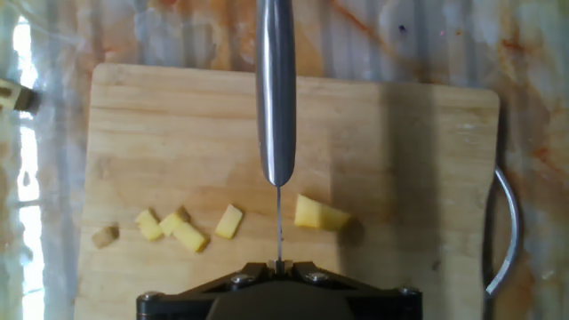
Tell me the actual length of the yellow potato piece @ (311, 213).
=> 39 mm
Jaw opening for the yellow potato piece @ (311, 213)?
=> 20 mm
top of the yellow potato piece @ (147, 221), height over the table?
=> 17 mm
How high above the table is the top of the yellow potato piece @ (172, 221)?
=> 17 mm
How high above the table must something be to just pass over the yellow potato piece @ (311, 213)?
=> 17 mm
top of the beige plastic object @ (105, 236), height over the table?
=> 16 mm
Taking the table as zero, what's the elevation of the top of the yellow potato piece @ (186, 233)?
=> 17 mm
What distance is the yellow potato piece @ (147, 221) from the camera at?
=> 326 mm
